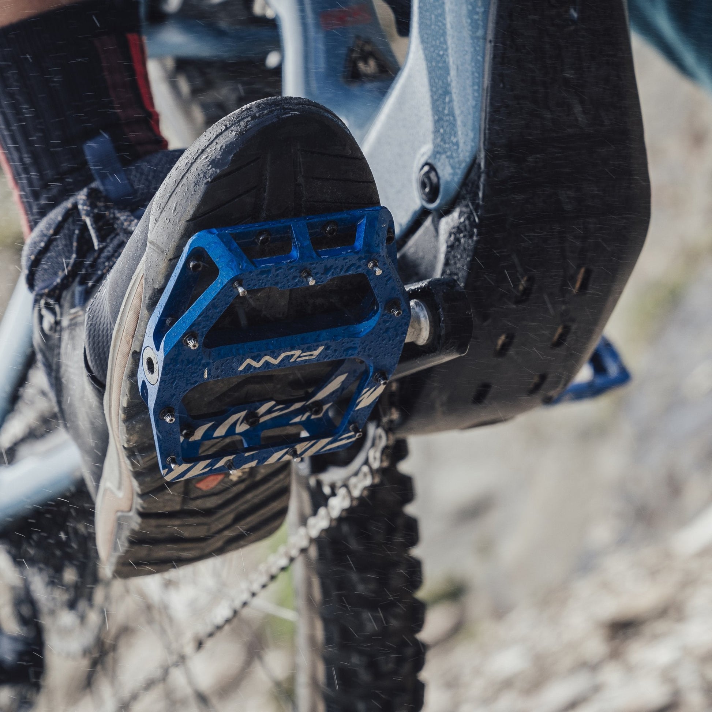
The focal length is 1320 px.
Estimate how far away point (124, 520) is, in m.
0.67
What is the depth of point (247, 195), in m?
0.54
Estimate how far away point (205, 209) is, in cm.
53.3
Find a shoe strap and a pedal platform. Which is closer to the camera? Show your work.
Shoe strap: pixel (109, 171), depth ≈ 69.8 cm
Pedal platform: pixel (273, 342), depth ≈ 55.1 cm
Depths: 55.1 < 69.8
Closer to the camera: pedal platform
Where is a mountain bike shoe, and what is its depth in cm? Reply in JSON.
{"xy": [238, 335], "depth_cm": 55.3}
